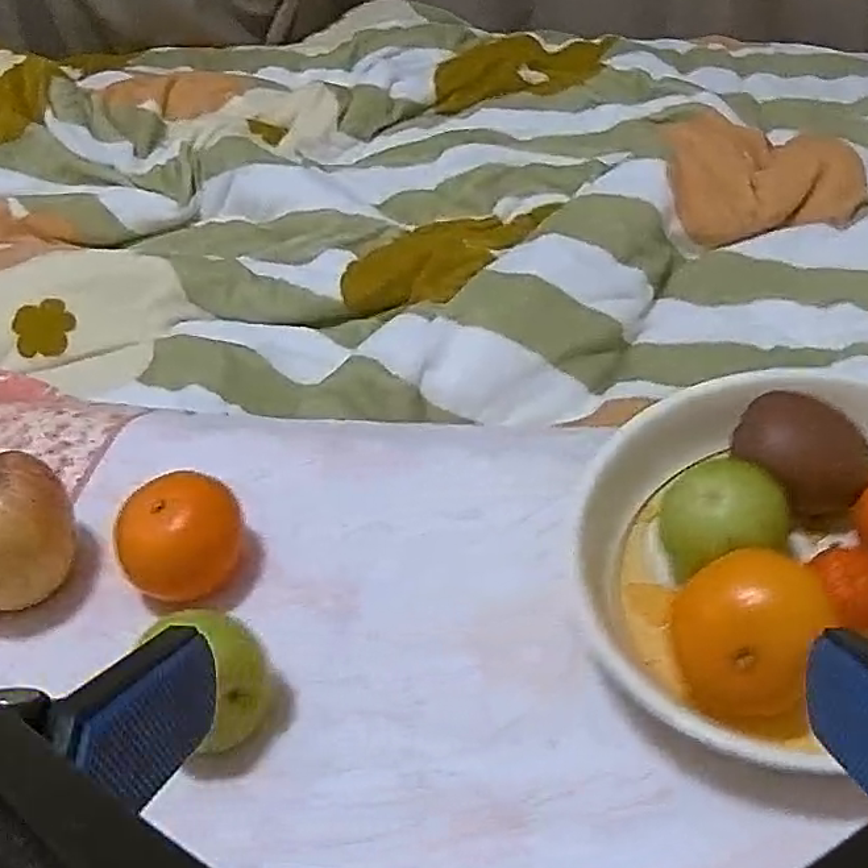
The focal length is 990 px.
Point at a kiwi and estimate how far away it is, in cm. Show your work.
Pixel: (822, 460)
Edge pixels: (754, 400), (855, 500)
Size in pixels = √((855 − 754)² + (500 − 400)²) = 142 px
Actual size ≈ 6.0 cm
Distance from the camera = focal length × actual size ÷ size in pixels = 990 × 6.0 ÷ 142 = 41.8 cm
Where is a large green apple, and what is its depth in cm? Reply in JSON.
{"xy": [244, 656], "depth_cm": 33.7}
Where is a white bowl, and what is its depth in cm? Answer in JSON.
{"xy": [690, 424], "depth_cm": 42.6}
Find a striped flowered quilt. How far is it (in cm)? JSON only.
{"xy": [178, 282], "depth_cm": 90.0}
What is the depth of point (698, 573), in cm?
33.6
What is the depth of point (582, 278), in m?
0.820
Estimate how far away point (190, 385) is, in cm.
81.3
